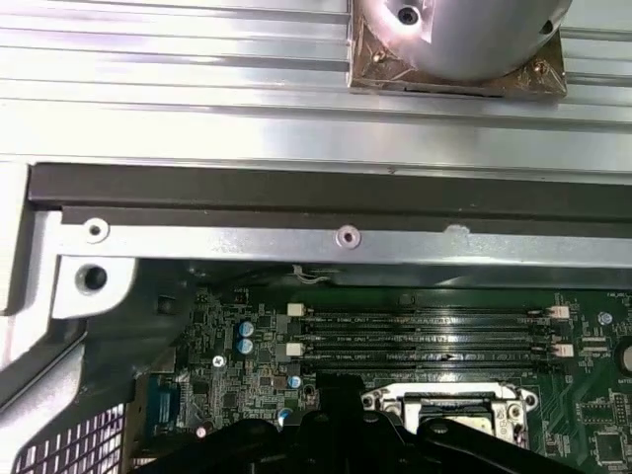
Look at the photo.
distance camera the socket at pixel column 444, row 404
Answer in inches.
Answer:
about 8.5 inches
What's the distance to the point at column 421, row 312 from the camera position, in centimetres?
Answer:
about 22.9 centimetres
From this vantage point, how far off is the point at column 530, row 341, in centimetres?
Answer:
about 22.8 centimetres
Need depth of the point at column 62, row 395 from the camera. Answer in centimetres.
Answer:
about 8.2 centimetres
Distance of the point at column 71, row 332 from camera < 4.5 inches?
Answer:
yes
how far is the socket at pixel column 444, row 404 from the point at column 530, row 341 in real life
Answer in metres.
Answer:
about 0.064 metres
